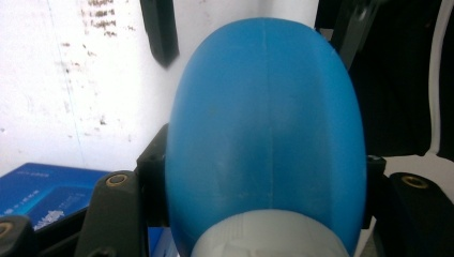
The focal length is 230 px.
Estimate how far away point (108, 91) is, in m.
0.298
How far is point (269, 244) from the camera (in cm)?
4.8
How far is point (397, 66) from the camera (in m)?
0.340
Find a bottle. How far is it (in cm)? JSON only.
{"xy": [268, 134], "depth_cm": 6.3}
